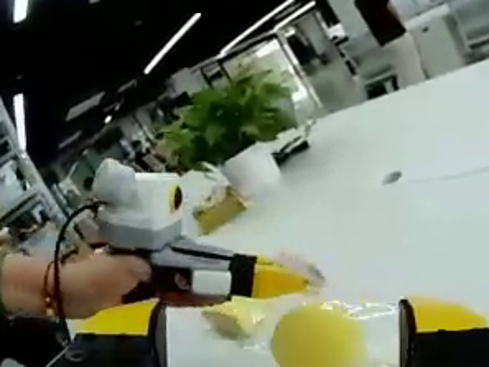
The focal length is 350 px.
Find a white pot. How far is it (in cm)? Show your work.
Position in the image: (252, 170)
Opposite edges: (232, 183), (273, 159)
Span in the image = sqrt((273 - 232)^2 + (183 - 159)^2) = 48 px
True span: about 13.4 cm
Depth = focal length * true span / span in the image = 350 * 13.4 / 48 = 97.7 cm
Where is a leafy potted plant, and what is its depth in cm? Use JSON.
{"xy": [219, 132], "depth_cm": 83.7}
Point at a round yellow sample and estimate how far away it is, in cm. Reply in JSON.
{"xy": [318, 343], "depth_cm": 26.1}
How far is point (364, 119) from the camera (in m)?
1.067
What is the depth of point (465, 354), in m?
0.068
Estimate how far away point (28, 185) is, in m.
1.960
